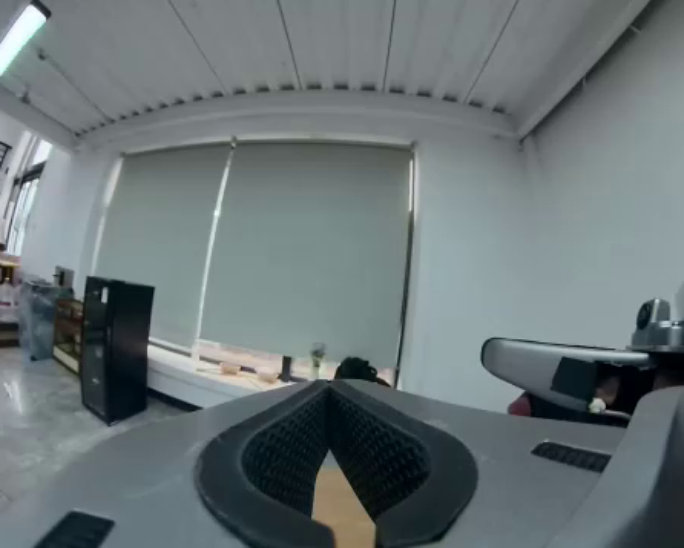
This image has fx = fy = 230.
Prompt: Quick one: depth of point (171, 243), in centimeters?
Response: Roughly 190.7 centimeters.

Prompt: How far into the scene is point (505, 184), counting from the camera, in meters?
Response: Roughly 1.690 meters.

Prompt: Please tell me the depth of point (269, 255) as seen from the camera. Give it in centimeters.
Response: Roughly 185.9 centimeters.

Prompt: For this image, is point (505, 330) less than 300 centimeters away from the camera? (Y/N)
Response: Y.

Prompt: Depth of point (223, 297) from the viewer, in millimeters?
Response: Roughly 1840 millimeters.

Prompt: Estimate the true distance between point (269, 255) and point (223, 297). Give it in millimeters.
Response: Roughly 545 millimeters.

